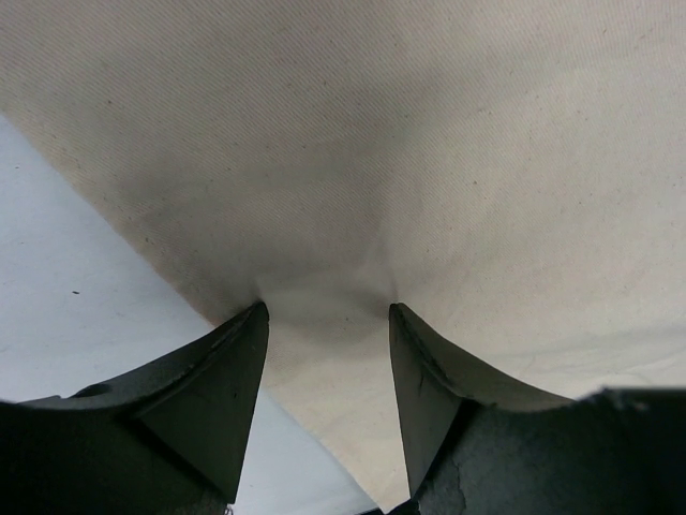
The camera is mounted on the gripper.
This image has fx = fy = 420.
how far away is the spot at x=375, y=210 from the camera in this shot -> about 0.12 m
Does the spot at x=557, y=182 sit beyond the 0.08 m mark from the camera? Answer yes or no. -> yes
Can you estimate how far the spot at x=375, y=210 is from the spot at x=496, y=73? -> about 0.05 m
